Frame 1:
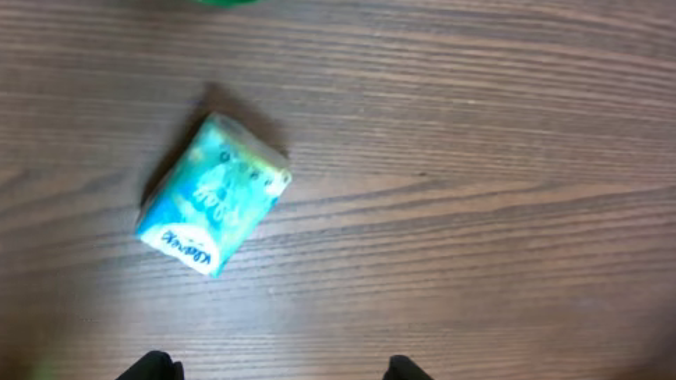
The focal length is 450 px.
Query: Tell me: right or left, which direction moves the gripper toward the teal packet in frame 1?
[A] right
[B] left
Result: [B] left
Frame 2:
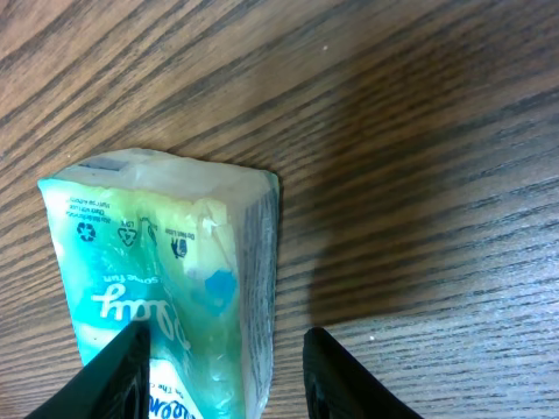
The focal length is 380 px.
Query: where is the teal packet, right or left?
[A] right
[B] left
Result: [B] left
